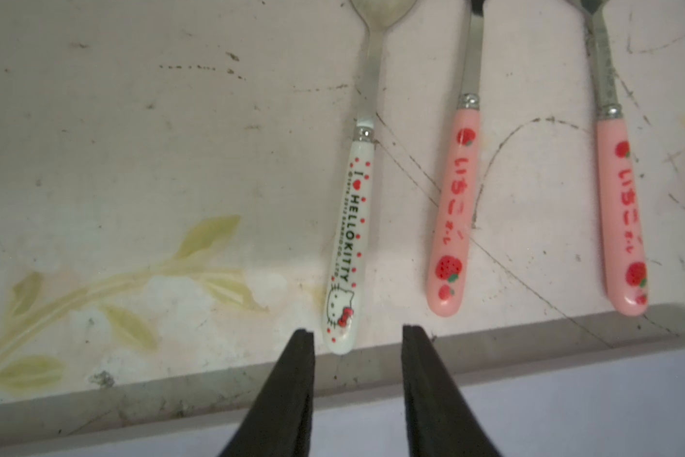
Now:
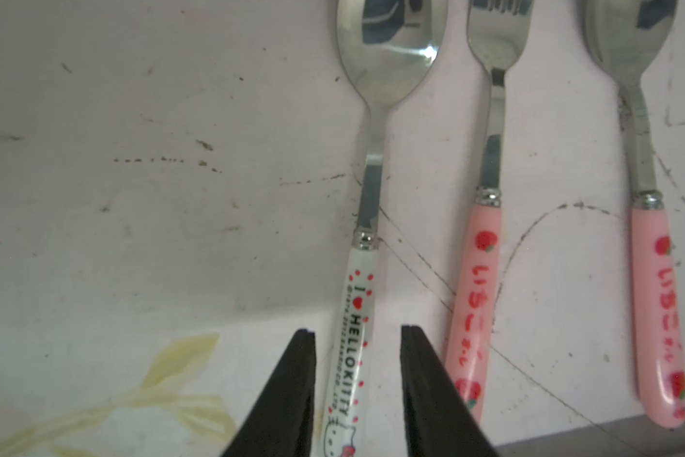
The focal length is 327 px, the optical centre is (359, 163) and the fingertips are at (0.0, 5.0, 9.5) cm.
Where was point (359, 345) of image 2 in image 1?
[357, 221]
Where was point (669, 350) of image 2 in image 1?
[629, 242]
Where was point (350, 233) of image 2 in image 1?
[351, 133]
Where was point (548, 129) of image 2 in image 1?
[522, 52]
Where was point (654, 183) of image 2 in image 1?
[617, 99]
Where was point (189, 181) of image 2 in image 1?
[219, 86]
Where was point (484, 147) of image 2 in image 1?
[466, 62]
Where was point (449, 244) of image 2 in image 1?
[436, 148]
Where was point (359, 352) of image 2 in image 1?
[357, 227]
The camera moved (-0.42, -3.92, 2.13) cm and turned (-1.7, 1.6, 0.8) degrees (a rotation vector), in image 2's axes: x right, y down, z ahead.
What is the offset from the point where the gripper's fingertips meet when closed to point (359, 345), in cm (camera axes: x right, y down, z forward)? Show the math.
In image 1: (357, 221)
Lens distortion: small
With the camera's turn undone = (357, 221) rotated by (1.7, -1.6, -0.8) degrees = (349, 211)
Parallax in y = 211 - 345 = -134 px
Pixels from centre = 211 - 163 = 48 px
Depth = (focal length × move down - pixels from centre × move ahead) / parallax = (327 × (-3.92) - 48 × 2.13) / (-134) = (-1281.84 - 102.24) / (-134) = -1384.08 / (-134) = 10.3 cm
Right of the camera ≈ 0.0 cm
Down from the camera ≈ 5.4 cm
Offset = (right, down, depth) - fingertips = (0.0, 5.4, 10.3) - (0.0, 5.0, 9.5) = (0.0, 0.4, 0.8) cm
Between the fingers? maybe
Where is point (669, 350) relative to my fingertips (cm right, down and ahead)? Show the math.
In image 1: (629, 242)
Lens distortion: small
With the camera's turn undone = (629, 242) rotated by (1.7, -1.6, -0.8) degrees = (613, 227)
Parallax in y = 227 - 350 = -123 px
Pixels from centre = 227 - 163 = 64 px
Depth = (focal length × move down - pixels from centre × move ahead) / parallax = (327 × (-3.92) - 64 × 2.13) / (-123) = (-1281.84 - 136.32) / (-123) = -1418.16 / (-123) = 11.5 cm
Right of the camera ≈ 11.0 cm
Down from the camera ≈ 6.2 cm
Offset = (right, down, depth) - fingertips = (11.0, 6.2, 11.5) - (0.0, 5.0, 9.5) = (11.0, 1.2, 2.0) cm
Between the fingers? no
